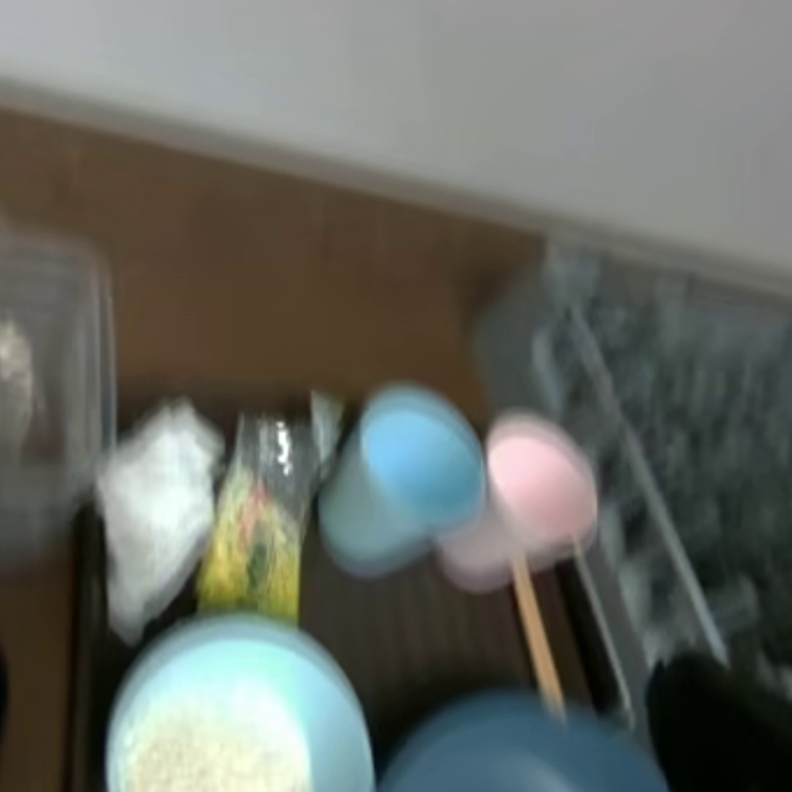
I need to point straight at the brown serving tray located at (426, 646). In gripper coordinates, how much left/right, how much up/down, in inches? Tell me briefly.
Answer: Move the gripper 2.9 inches right and 9.5 inches down.
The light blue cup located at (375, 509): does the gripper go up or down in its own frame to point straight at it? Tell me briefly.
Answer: Move down.
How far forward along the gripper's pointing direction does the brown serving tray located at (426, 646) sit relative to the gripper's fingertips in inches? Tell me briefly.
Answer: I'd say 10.5 inches.
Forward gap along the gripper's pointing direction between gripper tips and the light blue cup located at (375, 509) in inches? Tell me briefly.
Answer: The light blue cup located at (375, 509): 10.4 inches.
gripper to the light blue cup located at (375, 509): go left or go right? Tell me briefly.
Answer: It's right for the light blue cup located at (375, 509).
